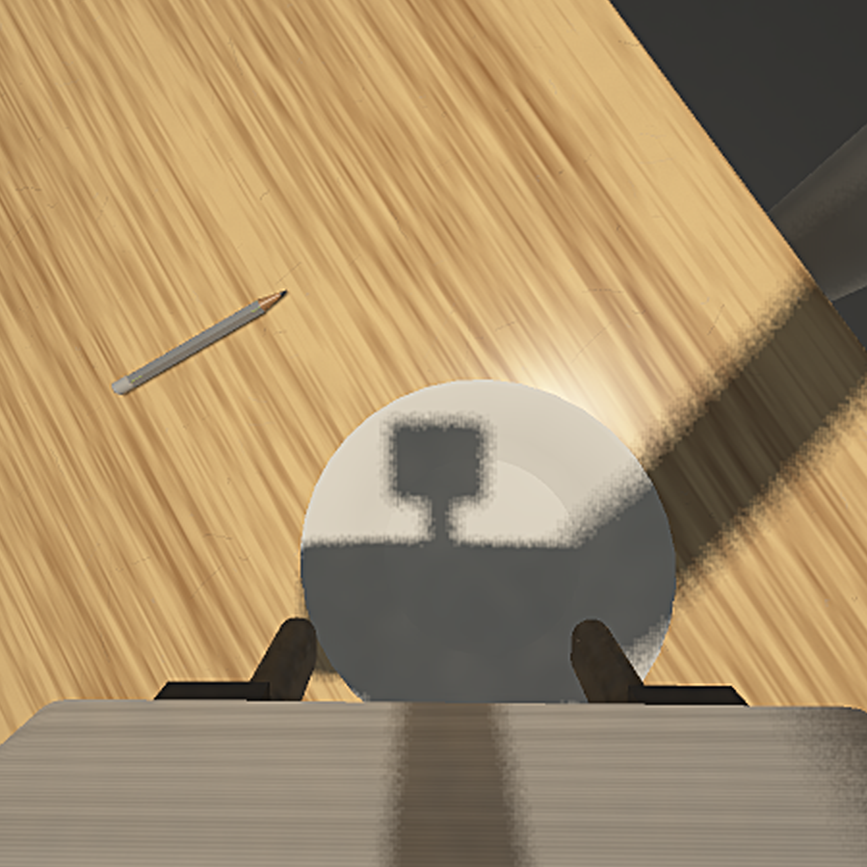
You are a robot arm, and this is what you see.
The up/down move of the end effector in its own frame that lines it up with the pencil near <195, 343> is 9 centimetres up.
The up/down move of the end effector in its own frame that lines it up with the spot at pixel <819, 313> is 10 centimetres up.
The left-right offset of the plate near <482, 548> with respect to the end effector is 2 centimetres right.
Lining up the fingers on the spot at pixel <309, 492> means moving them 7 centimetres left and 0 centimetres up.
To line up with the pencil near <195, 343>, the gripper must shift left.
Centering the tool tip on the spot at pixel <819, 313> calls for a sideways translation of 18 centimetres right.
